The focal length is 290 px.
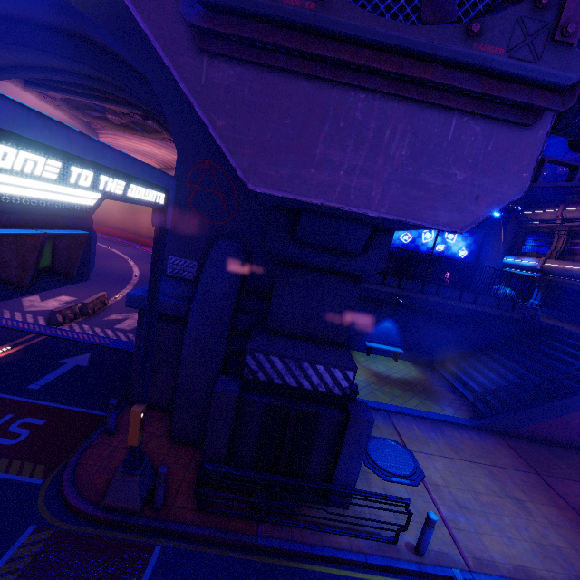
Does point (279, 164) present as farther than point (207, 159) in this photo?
No

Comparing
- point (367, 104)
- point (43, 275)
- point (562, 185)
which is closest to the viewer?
point (43, 275)

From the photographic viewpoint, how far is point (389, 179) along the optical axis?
4051mm

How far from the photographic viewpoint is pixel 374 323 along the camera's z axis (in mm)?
18609

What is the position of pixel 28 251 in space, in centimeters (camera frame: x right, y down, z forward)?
(-233, -34, 258)

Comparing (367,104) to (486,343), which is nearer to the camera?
(367,104)

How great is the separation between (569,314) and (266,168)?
30.3 m

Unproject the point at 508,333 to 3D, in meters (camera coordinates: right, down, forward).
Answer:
(14.13, 2.78, 18.72)

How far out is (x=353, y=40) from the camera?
3.01 meters

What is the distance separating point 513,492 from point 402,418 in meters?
4.01

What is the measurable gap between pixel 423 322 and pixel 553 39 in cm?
1743

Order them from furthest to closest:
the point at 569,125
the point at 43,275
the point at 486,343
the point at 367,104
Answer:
the point at 486,343 → the point at 569,125 → the point at 367,104 → the point at 43,275

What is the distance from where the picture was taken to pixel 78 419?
354 inches

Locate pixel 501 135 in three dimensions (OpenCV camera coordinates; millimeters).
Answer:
(2873, -2098, 3938)

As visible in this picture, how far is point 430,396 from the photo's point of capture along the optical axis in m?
14.8

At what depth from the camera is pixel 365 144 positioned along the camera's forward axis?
396cm

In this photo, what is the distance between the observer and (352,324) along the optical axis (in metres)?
18.6

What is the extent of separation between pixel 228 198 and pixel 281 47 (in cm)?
609

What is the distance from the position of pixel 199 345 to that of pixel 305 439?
374 cm

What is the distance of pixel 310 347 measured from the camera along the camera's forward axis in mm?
7570

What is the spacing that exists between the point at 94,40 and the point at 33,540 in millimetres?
14356

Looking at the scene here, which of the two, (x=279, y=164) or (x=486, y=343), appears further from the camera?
(x=486, y=343)

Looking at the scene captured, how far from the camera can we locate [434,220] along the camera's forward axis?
4.16m
